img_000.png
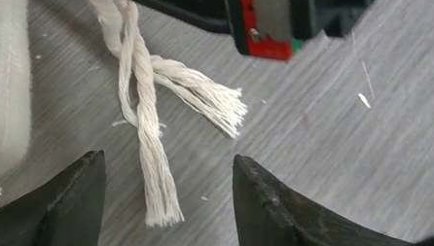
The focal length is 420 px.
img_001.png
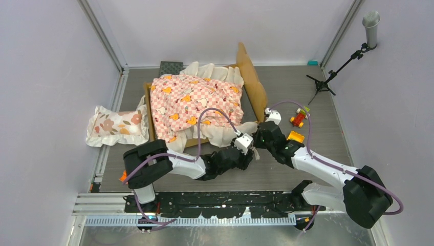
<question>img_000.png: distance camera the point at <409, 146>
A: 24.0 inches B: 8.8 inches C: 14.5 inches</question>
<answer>B</answer>
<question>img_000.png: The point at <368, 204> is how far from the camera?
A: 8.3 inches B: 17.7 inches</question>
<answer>A</answer>
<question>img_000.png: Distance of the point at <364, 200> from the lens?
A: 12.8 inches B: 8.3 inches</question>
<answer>B</answer>
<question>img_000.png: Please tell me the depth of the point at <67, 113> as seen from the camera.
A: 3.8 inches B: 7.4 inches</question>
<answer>B</answer>
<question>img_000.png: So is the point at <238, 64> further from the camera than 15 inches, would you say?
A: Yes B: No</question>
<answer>B</answer>
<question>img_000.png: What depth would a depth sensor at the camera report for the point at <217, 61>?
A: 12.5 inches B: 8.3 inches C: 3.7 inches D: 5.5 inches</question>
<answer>B</answer>
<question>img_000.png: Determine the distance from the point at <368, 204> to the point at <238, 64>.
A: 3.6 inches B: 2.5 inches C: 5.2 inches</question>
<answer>A</answer>
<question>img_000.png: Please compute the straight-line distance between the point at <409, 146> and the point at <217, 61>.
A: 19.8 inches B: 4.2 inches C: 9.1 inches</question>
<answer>B</answer>
